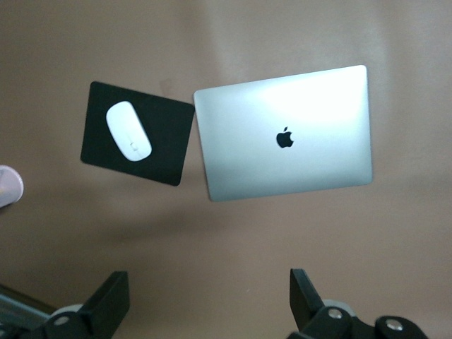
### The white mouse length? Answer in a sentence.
The true length of the white mouse, not its pixel size, is 11.0 cm.

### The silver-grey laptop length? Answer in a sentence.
The true length of the silver-grey laptop, not its pixel size, is 30.1 cm.

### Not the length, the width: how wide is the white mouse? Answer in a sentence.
The span of the white mouse from edge to edge is 5.9 cm.

